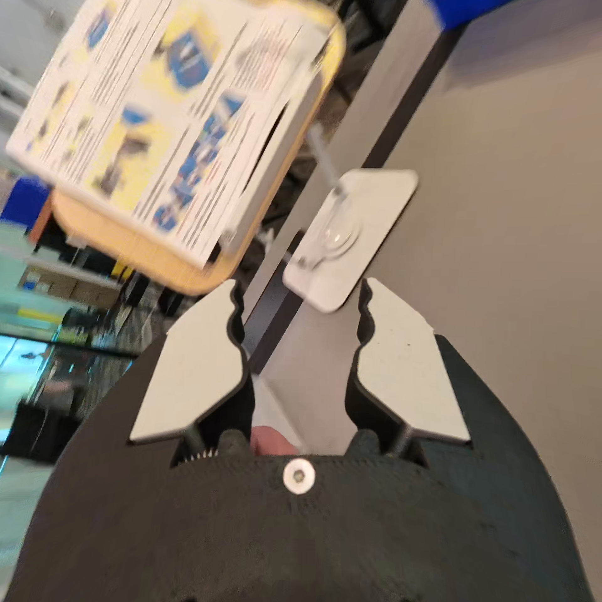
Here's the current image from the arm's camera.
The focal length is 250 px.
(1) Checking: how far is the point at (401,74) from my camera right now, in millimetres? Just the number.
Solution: 436
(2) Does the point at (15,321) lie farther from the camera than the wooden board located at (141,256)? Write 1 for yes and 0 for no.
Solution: 1
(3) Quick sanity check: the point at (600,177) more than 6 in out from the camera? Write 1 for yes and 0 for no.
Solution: 1
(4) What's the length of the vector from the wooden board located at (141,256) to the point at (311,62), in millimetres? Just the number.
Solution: 266
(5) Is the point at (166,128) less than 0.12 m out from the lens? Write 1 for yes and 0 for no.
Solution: 0
